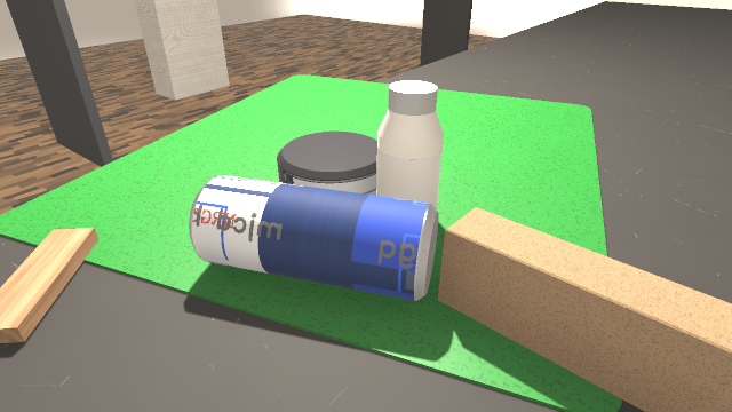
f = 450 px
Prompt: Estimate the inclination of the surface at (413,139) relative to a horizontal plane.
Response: about 67 deg

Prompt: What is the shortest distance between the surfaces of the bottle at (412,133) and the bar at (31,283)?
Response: about 0.19 m

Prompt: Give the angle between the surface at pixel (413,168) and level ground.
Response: about 90 deg

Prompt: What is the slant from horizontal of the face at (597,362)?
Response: about 90 deg

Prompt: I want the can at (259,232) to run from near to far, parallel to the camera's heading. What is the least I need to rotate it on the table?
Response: about 75 deg

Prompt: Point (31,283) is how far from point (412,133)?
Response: about 0.23 m

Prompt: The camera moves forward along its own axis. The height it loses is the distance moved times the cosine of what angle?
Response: about 60 deg

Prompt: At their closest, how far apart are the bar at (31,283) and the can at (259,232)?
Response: about 0.07 m

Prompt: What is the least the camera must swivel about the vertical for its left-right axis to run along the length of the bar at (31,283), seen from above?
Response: about 84 deg

